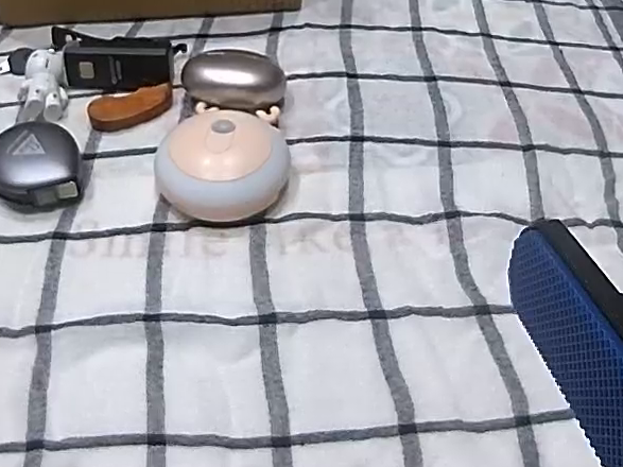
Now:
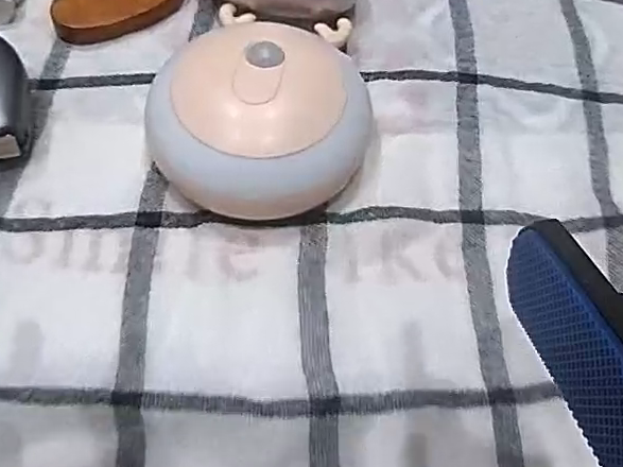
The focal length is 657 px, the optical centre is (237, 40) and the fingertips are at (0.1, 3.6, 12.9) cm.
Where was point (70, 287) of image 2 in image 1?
[113, 266]
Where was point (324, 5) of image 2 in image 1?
[262, 99]
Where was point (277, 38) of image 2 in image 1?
[231, 118]
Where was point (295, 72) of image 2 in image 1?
[242, 135]
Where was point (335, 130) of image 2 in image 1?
[266, 163]
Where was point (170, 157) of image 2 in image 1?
[169, 186]
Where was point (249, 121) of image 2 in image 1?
[215, 164]
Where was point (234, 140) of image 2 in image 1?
[206, 175]
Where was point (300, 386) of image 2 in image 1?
[252, 310]
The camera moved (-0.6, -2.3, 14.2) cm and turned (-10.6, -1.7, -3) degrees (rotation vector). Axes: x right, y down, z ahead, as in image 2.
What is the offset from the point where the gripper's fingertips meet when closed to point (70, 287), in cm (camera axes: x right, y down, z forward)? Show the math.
Same point in image 1: (113, 266)
Lens distortion: large, but it mostly cancels out here
Corrected for the turn = (113, 266) rotated by (10.6, 1.7, 3) degrees = (130, 130)
Disparity in y = 130 − 287 = -157 px
Pixels from centre = 130 − 40 = 90 px
Depth = (focal length × move down − pixels from centre × move ahead) ÷ disparity = (657 × (-2.3) − 90 × 14.2) ÷ (-157) = (-1511.1 − 1278) ÷ (-157) = -2789.1 ÷ (-157) = 17.8 cm
Right of the camera ≈ -4.9 cm
Down from the camera ≈ 7.2 cm
Offset = (right, down, depth) − fingertips = (-4.9, 7.2, 17.8) − (0.1, 3.6, 12.9) = (-5.0, 3.6, 4.9) cm
Would closing now pinch that exact spot? no
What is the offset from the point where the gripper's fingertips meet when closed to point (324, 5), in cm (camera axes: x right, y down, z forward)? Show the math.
Same point in image 1: (262, 99)
Lens distortion: small
Corrected for the turn = (262, 99) rotated by (10.6, 1.7, 3) degrees = (282, -21)
Disparity in x = 282 − 324 = -42 px
Pixels from centre = 282 − 237 = 45 px
Depth = (focal length × move right − pixels from centre × move ahead) ÷ disparity = (657 × (-0.6) − 45 × 14.2) ÷ (-42) = (-394.2 − 639) ÷ (-42) = -1033.2 ÷ (-42) = 24.6 cm
Right of the camera = (x − centre x) × depth ÷ focal length = (324 − 237) × 24.6 ÷ 657 = 3.3 cm
Down from the camera = (y − centre y) × depth ÷ focal length = (5 − 40) × 24.6 ÷ 657 = -1.3 cm
Offset = (right, down, depth) − fingertips = (3.3, -1.3, 24.6) − (0.1, 3.6, 12.9) = (3.2, -4.9, 11.7) cm
Would closing now pinch that exact spot? no
